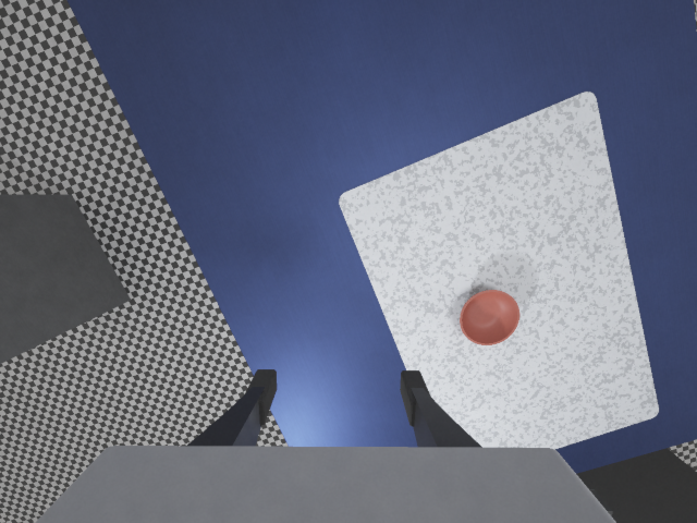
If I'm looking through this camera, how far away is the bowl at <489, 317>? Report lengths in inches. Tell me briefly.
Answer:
It's roughly 16.3 inches from the lens.
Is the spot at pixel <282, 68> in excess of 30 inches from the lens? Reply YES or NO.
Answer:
NO
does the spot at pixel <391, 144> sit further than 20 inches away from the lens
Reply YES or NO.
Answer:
NO
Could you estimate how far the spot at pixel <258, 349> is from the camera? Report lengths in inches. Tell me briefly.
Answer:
Approximately 16.9 inches.
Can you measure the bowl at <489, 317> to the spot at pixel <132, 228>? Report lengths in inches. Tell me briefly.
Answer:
About 57.7 inches, straight-line.
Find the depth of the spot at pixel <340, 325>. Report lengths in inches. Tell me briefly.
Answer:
Approximately 16.6 inches.
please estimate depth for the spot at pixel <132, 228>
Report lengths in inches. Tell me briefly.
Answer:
I'd say 51.2 inches.
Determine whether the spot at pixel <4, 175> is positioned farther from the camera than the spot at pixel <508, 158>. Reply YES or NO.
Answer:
YES
